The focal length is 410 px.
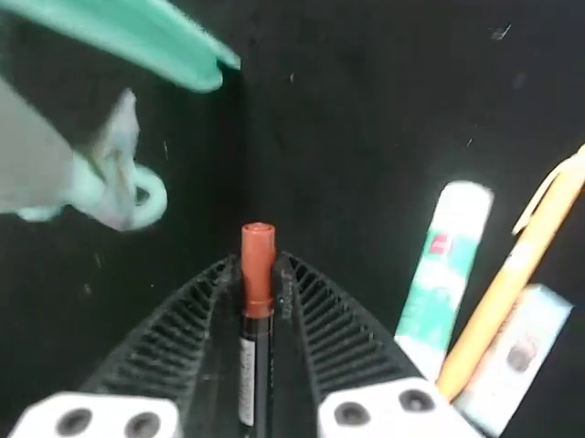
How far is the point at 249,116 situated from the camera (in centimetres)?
19.0

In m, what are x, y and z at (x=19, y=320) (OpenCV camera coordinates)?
(-0.109, 0.044, 0.169)

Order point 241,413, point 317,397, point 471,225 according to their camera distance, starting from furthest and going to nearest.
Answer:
point 471,225 > point 241,413 > point 317,397

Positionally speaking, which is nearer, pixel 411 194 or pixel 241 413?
pixel 241 413

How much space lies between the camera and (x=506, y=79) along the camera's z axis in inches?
7.94

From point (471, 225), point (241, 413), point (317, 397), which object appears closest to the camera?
point (317, 397)

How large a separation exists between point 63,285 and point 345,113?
143 millimetres

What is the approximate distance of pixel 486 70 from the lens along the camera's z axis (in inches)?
7.96

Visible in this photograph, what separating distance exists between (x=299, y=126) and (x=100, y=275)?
108 millimetres

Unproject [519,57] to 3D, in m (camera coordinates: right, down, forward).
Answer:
(0.115, -0.077, 0.205)

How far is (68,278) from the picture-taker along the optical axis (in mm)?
172

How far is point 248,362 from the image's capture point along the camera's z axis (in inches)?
4.92

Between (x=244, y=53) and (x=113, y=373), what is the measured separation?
157 mm

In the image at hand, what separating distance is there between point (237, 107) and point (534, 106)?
14.2 centimetres

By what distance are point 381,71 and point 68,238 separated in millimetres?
161

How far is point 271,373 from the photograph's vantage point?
0.416ft

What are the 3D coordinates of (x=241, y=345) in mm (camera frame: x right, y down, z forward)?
(-14, 40, 125)

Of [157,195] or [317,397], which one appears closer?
[317,397]

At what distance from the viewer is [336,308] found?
107mm

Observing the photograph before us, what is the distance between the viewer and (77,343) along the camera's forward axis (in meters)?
0.166

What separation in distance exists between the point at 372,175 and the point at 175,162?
3.48 inches

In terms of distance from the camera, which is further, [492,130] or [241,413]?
[492,130]

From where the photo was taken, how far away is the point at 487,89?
20.0cm
